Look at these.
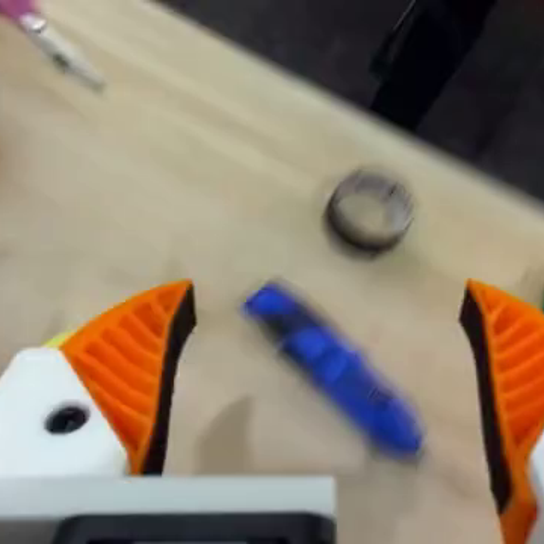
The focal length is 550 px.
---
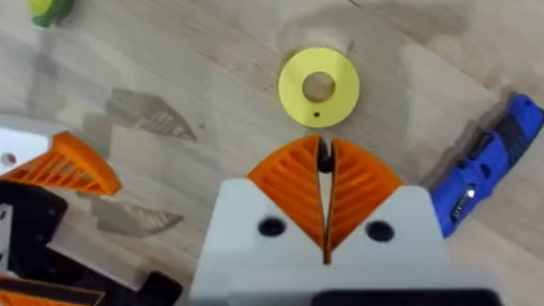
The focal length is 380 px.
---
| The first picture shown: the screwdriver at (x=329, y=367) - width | 53 mm |
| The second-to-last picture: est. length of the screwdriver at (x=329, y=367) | 207 mm |
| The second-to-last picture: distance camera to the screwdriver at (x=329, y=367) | 500 mm |
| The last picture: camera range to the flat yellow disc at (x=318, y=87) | 425 mm |
